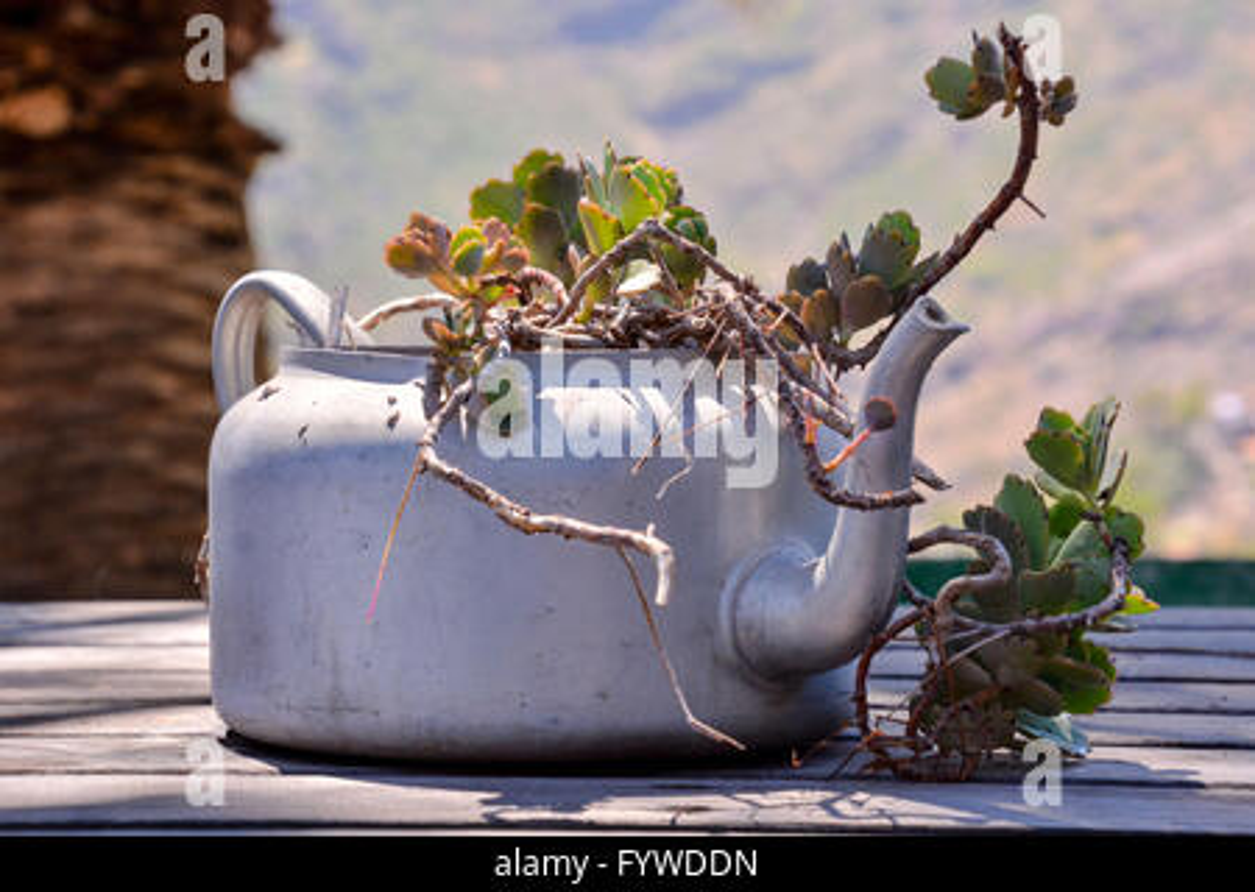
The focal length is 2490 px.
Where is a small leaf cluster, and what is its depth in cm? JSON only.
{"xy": [1044, 586], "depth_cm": 88.0}
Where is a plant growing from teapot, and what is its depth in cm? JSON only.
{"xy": [812, 335], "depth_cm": 92.8}
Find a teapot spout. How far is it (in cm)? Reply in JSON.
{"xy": [860, 544], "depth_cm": 83.8}
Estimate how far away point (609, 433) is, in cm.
86.3
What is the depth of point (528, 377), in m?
0.876
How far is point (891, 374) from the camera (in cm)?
83.4
